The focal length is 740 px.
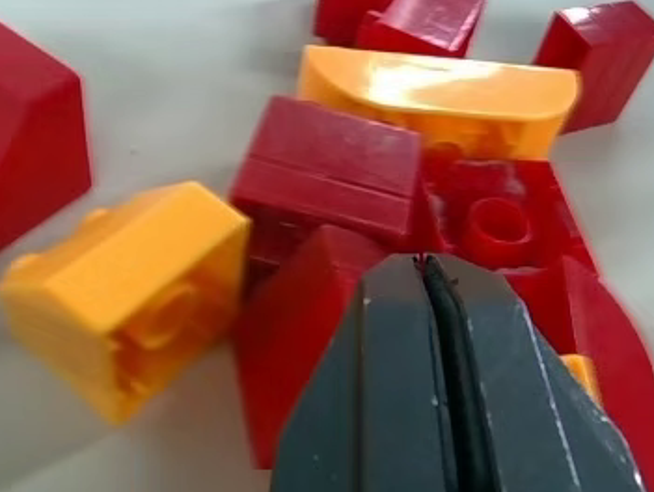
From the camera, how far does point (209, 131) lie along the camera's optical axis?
0.564 ft

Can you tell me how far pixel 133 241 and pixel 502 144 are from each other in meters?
0.079

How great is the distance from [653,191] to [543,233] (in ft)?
0.177

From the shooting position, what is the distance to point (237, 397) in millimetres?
132

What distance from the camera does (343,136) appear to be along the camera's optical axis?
138 millimetres

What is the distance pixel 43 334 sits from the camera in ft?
0.402

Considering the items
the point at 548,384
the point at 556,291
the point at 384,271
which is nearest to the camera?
the point at 548,384

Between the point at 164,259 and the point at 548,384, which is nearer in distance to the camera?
the point at 548,384

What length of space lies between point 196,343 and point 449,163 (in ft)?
0.196

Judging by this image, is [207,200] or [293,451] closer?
[293,451]

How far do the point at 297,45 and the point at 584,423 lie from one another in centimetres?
15.2

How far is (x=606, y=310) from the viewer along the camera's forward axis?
0.123 metres

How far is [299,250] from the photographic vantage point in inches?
4.97

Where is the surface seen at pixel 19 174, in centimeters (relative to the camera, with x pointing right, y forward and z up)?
(-5.6, 13.8, 1.3)

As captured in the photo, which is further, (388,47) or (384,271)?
(388,47)

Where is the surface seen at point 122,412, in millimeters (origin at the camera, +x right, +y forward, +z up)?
(-34, 125, -28)

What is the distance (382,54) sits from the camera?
159 millimetres

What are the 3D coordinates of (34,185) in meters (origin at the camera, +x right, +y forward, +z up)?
(-0.055, 0.142, 0.012)

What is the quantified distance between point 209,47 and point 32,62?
0.062 metres

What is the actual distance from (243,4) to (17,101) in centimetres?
9.0

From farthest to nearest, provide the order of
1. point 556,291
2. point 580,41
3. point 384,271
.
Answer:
1. point 580,41
2. point 556,291
3. point 384,271

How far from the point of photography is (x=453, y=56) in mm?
176

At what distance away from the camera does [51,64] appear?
13.8 cm
